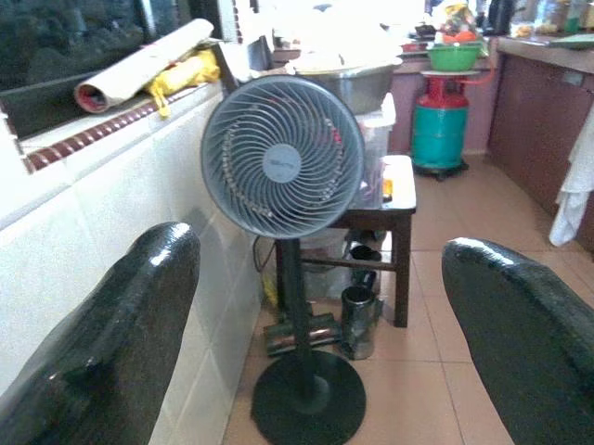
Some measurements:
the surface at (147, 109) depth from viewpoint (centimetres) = 57.6
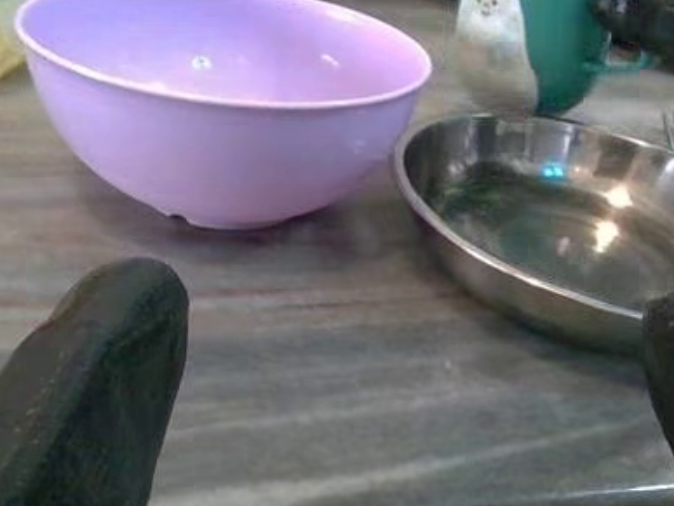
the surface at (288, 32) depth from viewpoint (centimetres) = 31.4
